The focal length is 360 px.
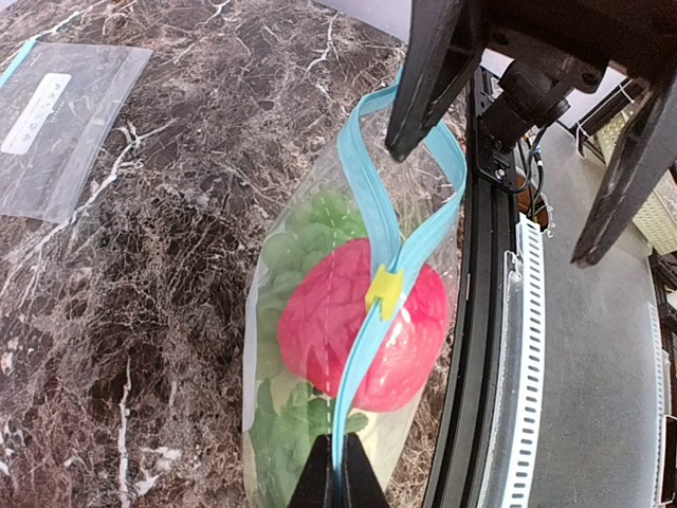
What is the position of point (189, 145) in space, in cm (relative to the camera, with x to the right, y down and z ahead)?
(-12.5, -9.9, 30.0)

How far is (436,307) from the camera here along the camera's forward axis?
0.412ft

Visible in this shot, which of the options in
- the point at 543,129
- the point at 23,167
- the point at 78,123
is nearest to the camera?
the point at 23,167

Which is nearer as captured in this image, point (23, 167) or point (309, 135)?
point (23, 167)

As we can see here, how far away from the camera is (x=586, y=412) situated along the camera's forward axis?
326 mm

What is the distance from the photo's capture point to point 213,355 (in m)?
0.24

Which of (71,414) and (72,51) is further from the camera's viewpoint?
(72,51)

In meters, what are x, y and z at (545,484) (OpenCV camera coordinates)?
(0.219, 0.231, 0.272)

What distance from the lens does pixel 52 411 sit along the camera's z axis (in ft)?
0.59

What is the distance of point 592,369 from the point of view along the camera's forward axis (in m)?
0.35

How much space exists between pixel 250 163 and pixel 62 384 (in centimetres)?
23.6

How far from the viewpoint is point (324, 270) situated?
0.13m

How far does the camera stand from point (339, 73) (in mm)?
412

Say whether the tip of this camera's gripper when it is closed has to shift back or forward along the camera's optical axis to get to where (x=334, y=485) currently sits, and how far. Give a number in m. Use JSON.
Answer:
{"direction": "back", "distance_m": 0.021}

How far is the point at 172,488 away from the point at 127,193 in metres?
0.22

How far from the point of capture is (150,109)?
0.989 ft

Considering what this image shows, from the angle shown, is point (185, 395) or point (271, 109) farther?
point (271, 109)

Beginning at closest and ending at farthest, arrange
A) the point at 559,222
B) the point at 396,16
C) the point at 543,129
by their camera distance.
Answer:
the point at 543,129 → the point at 559,222 → the point at 396,16

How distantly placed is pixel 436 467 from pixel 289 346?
214 millimetres

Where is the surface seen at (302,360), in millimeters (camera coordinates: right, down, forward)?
(-9, 36, 121)

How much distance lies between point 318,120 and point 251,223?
14.8 centimetres

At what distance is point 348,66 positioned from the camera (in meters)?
0.43

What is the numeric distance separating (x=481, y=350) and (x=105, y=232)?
1.113ft

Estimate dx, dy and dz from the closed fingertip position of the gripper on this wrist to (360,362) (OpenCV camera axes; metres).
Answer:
(0.006, -0.025, 0.005)

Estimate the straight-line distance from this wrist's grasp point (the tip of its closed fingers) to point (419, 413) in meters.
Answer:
0.20

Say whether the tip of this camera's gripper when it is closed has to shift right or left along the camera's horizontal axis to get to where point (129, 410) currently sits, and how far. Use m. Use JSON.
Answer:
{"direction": "left", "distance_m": 0.135}

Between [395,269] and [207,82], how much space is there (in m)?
0.33
